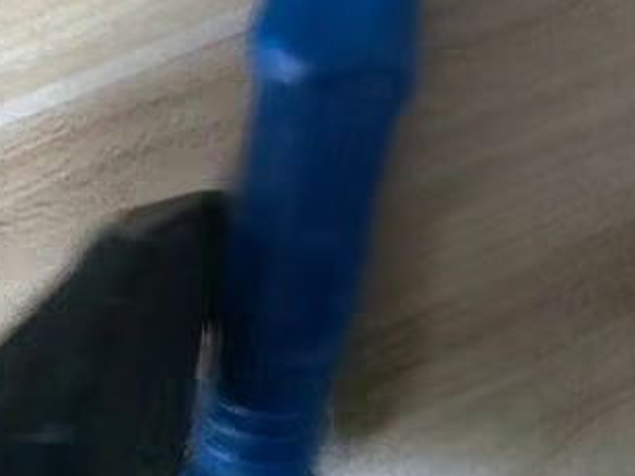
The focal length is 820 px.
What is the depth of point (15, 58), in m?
0.114
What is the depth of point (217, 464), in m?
0.094
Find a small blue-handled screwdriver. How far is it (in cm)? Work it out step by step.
Location: (339, 19)
Edges: (240, 176), (374, 198)
Size in pixels = sqrt((374 - 240)^2 + (198 - 176)^2) = 136 px
Actual size ≈ 1.6 cm
Distance from the camera = focal length * actual size / size in pixels = 820 * 1.6 / 136 = 9.6 cm
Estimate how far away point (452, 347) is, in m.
0.105
